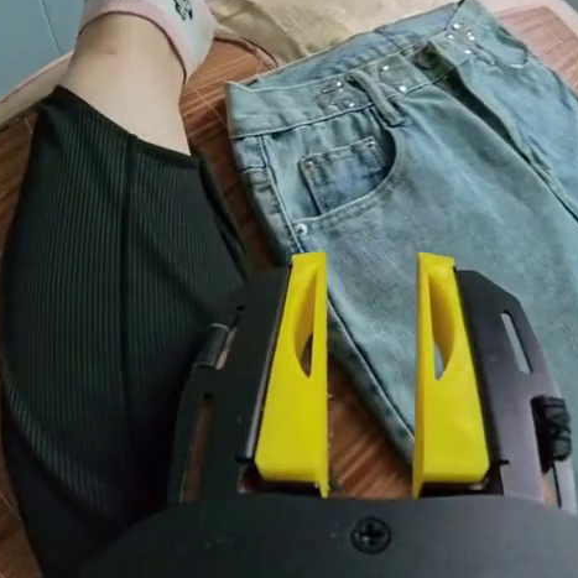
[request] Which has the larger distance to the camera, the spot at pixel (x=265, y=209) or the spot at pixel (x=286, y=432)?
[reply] the spot at pixel (x=265, y=209)
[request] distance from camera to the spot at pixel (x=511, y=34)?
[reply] around 14.2in
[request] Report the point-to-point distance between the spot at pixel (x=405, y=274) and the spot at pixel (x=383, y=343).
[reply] around 2.1in
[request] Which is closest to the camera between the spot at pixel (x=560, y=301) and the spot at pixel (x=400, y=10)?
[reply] the spot at pixel (x=560, y=301)
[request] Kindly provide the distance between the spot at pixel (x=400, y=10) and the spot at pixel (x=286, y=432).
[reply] around 18.6in
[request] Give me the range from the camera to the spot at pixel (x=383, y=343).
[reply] around 9.0in
